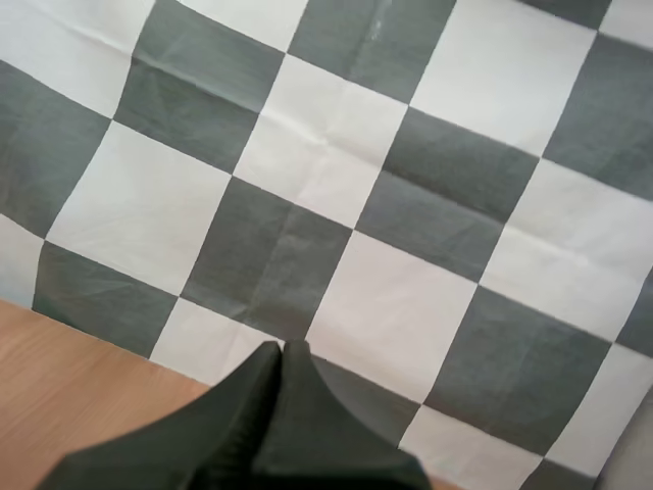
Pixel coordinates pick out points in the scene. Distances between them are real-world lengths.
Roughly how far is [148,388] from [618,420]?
1.690ft

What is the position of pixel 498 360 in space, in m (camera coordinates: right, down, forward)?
(0.193, 0.127, 0.448)

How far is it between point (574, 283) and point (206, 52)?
0.490 meters

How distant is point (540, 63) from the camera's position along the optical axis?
0.432 meters

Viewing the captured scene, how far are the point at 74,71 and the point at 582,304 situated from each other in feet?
2.062

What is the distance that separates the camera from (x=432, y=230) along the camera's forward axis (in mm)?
449

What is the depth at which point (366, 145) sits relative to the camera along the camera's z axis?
44.8 cm

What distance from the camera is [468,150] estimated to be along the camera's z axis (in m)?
0.437

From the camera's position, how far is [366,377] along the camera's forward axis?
0.462m

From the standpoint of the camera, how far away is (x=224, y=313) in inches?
18.22

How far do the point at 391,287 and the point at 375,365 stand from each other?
3.69 inches

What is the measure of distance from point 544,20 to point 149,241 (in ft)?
1.664

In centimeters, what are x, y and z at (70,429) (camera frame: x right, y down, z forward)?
(-21.0, 14.7, 31.8)

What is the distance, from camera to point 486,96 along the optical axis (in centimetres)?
43.4

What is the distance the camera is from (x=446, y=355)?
45.3cm

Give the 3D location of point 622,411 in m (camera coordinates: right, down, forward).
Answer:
(0.330, 0.183, 0.440)

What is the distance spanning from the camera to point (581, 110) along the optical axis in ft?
1.416

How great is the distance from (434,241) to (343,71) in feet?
0.713
